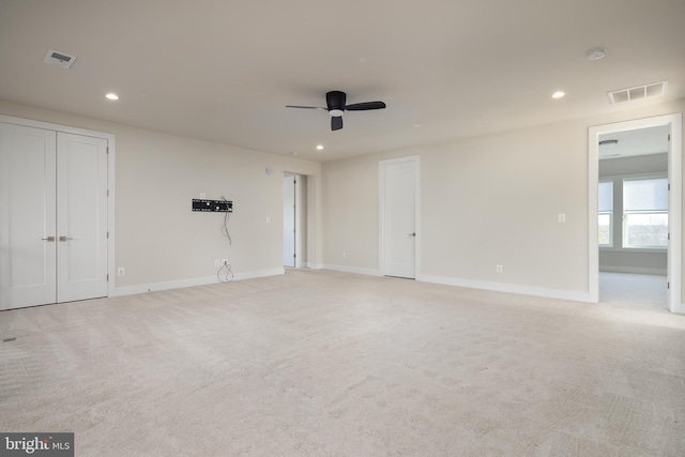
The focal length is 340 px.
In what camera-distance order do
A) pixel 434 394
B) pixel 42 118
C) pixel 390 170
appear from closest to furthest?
pixel 434 394, pixel 42 118, pixel 390 170

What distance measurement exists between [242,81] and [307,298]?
119 inches

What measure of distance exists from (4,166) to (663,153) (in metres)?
12.1

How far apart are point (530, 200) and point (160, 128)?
6.04 m

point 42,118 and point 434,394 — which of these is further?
point 42,118

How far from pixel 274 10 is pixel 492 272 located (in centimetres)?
502

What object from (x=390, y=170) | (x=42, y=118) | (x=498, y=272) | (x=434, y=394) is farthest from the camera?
(x=390, y=170)

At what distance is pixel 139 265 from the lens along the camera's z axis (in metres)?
5.38

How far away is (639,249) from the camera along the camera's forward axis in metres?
7.86

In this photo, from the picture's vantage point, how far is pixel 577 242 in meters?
4.91

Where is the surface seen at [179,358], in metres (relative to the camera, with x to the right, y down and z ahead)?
(-1.35, 1.07, 2.78)

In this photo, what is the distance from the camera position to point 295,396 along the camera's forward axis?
2172 mm

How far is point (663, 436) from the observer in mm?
1781

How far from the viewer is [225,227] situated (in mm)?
6461

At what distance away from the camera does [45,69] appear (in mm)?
3354

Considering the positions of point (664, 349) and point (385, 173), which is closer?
point (664, 349)

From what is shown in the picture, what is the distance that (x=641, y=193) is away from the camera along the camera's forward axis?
313 inches

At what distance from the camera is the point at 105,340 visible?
10.5ft

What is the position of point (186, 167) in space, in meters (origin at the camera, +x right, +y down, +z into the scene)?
(-2.76, -1.08, 5.95)

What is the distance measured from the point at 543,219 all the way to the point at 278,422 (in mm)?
4951

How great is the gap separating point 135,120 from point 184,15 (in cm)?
311

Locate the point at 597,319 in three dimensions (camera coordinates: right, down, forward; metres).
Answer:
(3.01, 1.07, 3.96)
